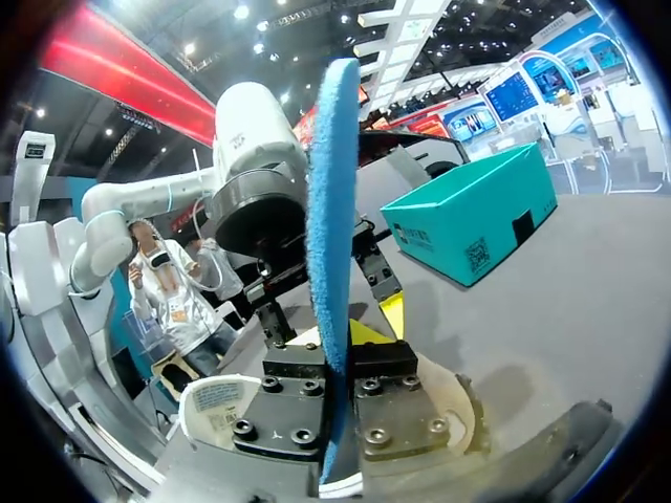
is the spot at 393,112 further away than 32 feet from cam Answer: no
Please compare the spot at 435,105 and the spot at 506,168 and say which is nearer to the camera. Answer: the spot at 506,168
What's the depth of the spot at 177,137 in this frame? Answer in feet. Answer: 14.5 feet
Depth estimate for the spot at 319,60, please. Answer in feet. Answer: 15.6 feet
